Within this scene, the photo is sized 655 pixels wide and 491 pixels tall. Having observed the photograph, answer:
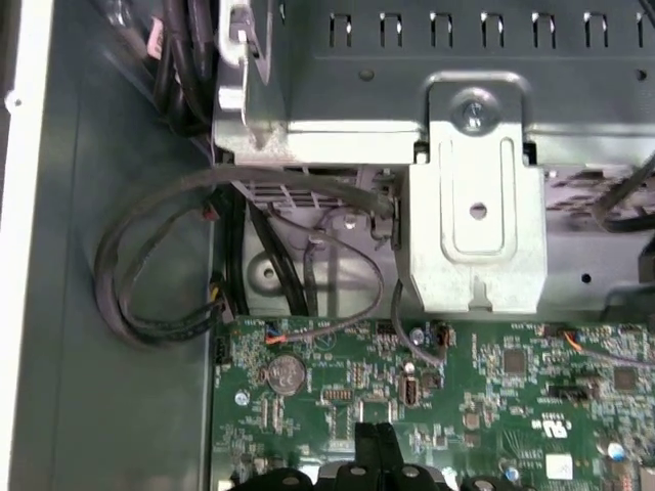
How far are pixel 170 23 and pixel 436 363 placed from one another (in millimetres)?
185

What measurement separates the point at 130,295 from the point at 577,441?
0.748 feet

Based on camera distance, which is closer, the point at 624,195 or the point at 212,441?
the point at 624,195

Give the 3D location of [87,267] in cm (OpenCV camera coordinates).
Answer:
(-6.8, 0.5, 11.4)

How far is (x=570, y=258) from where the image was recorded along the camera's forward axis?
233mm

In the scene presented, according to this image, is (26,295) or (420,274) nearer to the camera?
(26,295)

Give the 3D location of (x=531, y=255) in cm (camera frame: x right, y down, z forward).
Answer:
(7.1, 0.2, 14.0)

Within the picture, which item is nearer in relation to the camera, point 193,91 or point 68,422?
point 68,422

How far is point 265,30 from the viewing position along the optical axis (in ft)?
0.36

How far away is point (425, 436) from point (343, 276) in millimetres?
96

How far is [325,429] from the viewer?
0.22 metres

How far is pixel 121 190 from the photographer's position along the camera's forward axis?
0.428 feet

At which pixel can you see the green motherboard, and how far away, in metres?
[491,399], 0.214 metres

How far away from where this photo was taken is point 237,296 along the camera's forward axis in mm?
236

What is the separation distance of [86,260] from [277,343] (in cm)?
12.5

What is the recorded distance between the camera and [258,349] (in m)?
0.22

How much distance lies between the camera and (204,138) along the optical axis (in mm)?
199

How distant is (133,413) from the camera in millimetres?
141
